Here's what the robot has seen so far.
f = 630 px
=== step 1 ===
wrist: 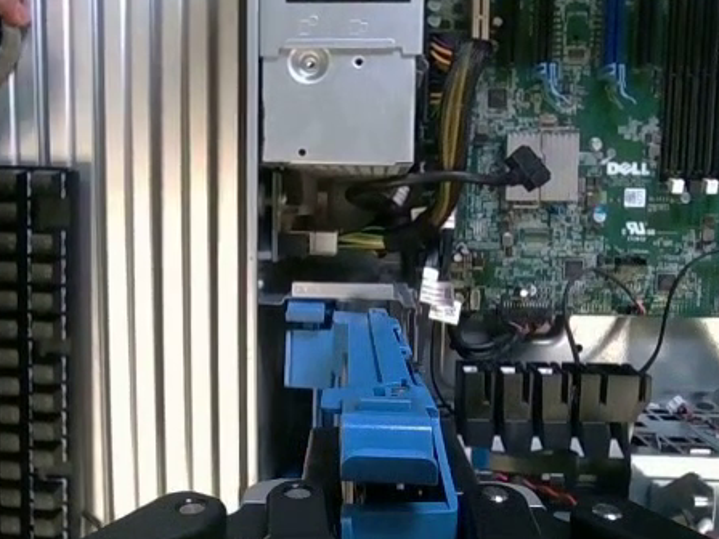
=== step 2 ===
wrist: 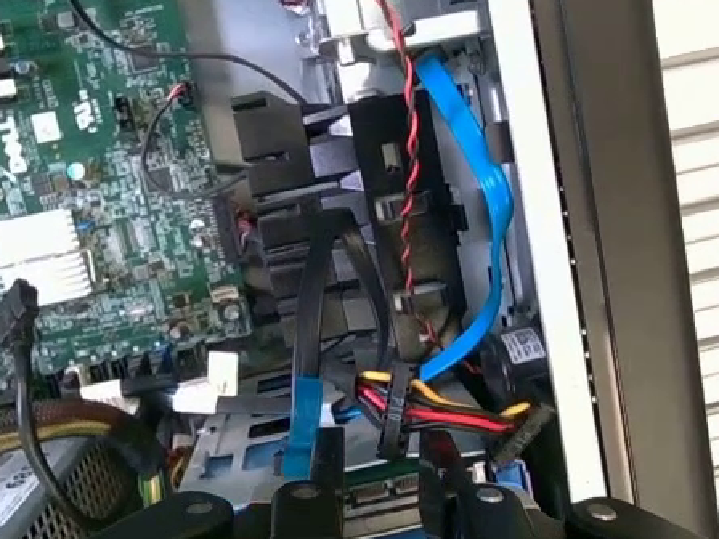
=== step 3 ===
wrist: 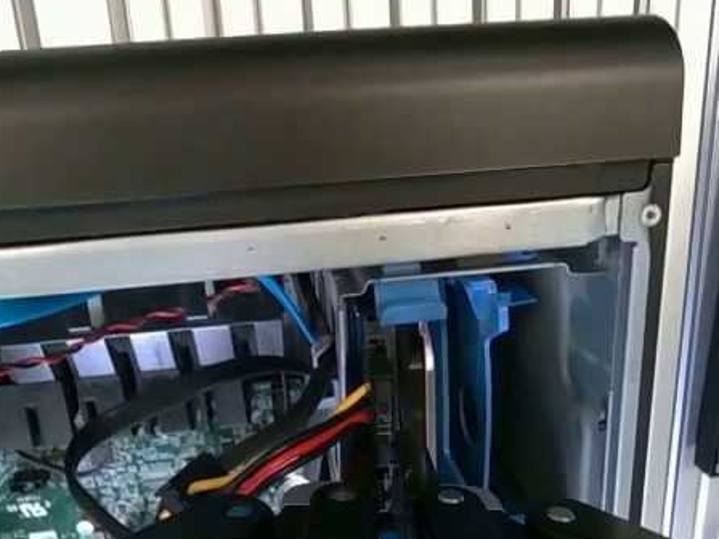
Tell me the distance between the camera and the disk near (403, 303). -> about 0.153 meters
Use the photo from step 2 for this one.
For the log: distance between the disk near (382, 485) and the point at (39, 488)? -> about 0.143 meters
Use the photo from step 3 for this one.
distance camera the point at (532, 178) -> about 0.139 meters
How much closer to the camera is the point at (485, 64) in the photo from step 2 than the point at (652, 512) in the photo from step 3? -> 0.179 meters
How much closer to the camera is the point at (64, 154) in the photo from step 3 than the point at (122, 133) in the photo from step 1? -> 0.309 meters
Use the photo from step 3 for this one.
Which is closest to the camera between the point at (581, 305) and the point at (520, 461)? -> the point at (581, 305)
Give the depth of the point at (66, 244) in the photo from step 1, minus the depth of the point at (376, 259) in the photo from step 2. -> 0.175 meters
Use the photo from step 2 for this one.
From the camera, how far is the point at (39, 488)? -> about 0.245 meters
